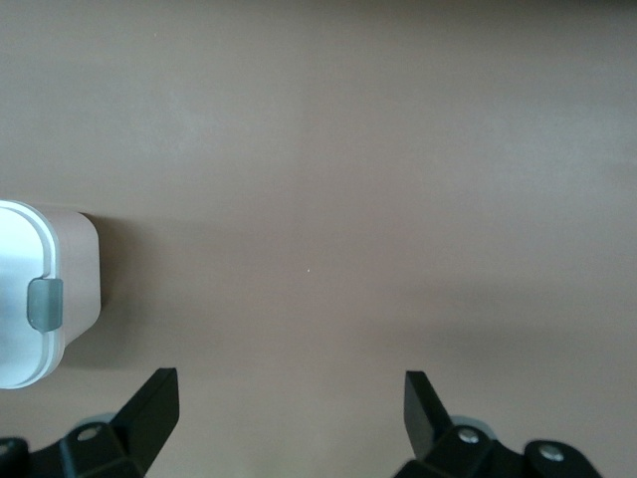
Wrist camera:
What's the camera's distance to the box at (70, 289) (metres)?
0.513 m or so.
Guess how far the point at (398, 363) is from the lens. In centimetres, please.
That's 63.1 cm.
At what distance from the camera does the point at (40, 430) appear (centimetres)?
Its depth is about 65.6 cm.
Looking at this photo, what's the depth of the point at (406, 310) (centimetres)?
The camera is 61.8 cm from the point at (406, 310).
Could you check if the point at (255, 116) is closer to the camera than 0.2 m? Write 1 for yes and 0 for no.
0
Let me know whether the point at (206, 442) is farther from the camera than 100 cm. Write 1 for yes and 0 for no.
0
